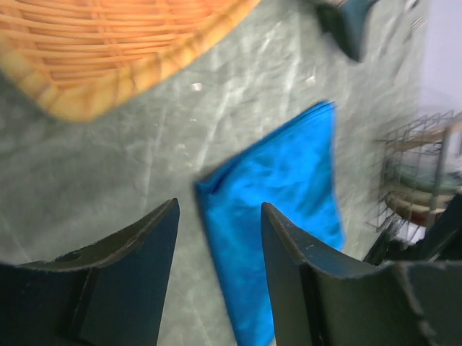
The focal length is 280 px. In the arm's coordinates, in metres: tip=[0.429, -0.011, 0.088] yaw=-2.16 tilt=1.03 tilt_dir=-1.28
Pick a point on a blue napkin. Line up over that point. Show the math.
Blue napkin: pixel (284, 171)
Going straight down, the gripper lands at: (149, 188)
Error right in the picture ≈ 0.168 m
Error up in the picture ≈ -0.003 m
Picture right, in the arm's axes = (cos(yaw), sin(yaw)) = (cos(-2.16), sin(-2.16)) = (-0.556, -0.831)
Picture up, in the arm's axes = (-sin(yaw), cos(yaw)) = (0.831, -0.556)
Move = error right * picture right + error up * picture up = 0.168 * (-0.556, -0.831) + (-0.003) * (0.831, -0.556) = (-0.096, -0.138) m
Goal = tip + move = (0.429, -0.011) + (-0.096, -0.138) = (0.333, -0.149) m
Distance to move = sqrt((-0.096)^2 + (-0.138)^2) = 0.168 m
Lined up before the move (within 0.02 m)? 0.168 >= 0.02, so no
